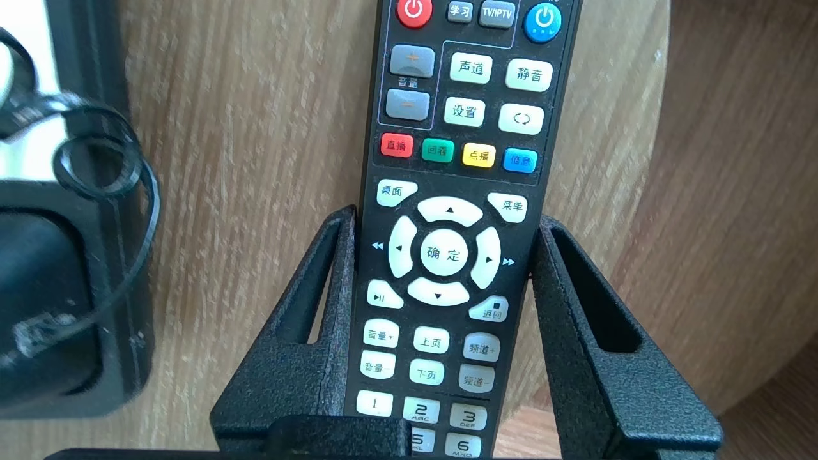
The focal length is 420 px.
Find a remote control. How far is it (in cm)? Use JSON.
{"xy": [473, 58], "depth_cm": 9.8}
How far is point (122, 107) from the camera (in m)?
0.11
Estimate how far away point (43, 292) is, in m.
0.10
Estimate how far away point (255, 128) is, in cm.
12.7
